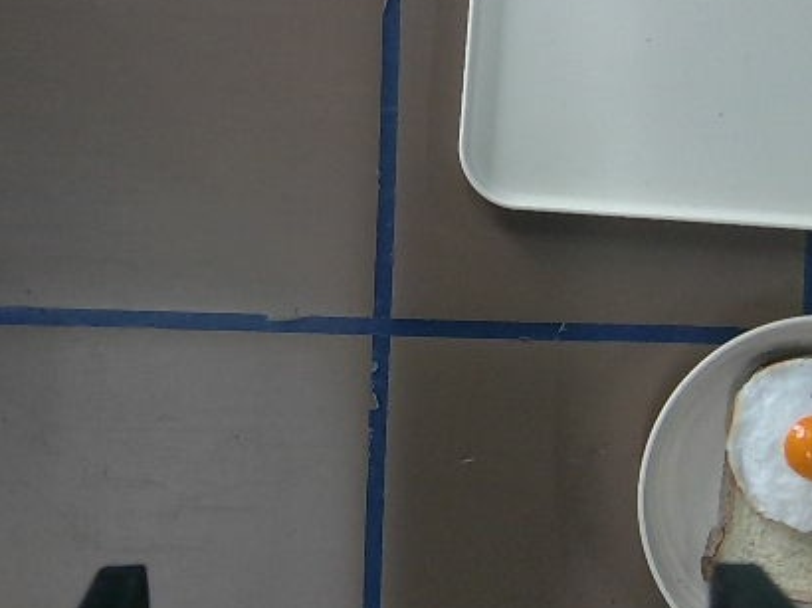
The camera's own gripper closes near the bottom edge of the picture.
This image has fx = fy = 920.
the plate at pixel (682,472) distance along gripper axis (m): 0.338
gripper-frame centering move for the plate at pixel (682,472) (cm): right: 17.1 / down: 9.7
